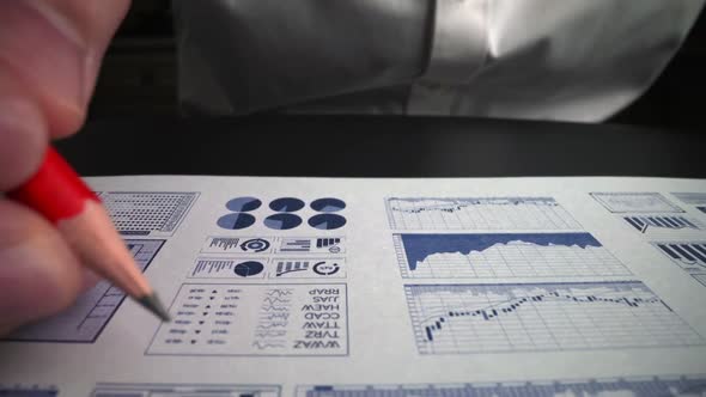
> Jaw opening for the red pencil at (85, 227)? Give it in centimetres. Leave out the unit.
0.8
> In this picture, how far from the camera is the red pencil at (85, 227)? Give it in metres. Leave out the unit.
0.098
